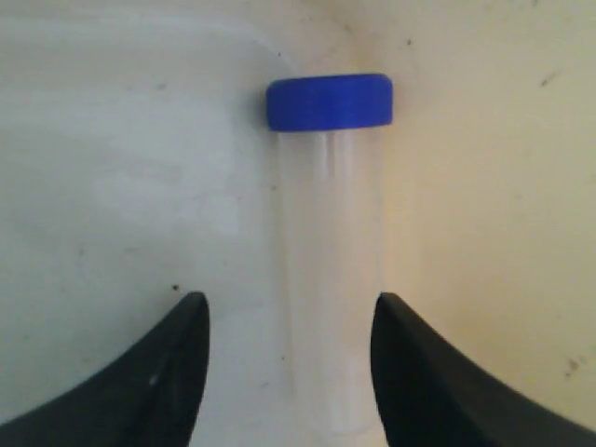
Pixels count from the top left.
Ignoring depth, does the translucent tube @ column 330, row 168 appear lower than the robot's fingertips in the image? no
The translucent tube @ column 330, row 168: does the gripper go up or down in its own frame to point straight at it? up
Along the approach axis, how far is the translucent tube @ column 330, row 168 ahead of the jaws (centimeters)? 2.3 cm
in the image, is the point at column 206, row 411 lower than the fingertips yes
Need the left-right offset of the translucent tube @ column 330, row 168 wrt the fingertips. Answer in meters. 0.010 m right
